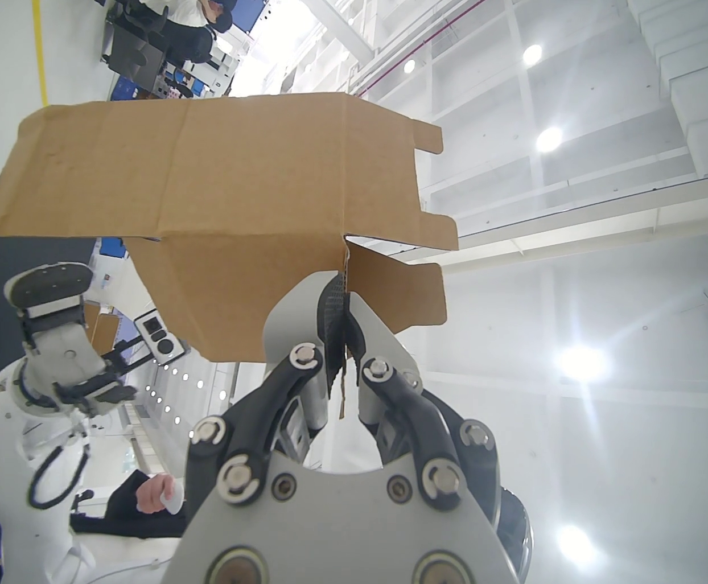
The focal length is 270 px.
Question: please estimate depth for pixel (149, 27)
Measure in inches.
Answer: 90.1 in

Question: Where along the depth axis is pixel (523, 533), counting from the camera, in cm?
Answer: 36.0 cm

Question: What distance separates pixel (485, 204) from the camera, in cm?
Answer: 674.5 cm

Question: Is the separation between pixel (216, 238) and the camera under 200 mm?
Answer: Yes

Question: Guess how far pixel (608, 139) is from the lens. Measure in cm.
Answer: 525.2 cm

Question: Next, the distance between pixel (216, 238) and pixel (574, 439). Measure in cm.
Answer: 737.2 cm

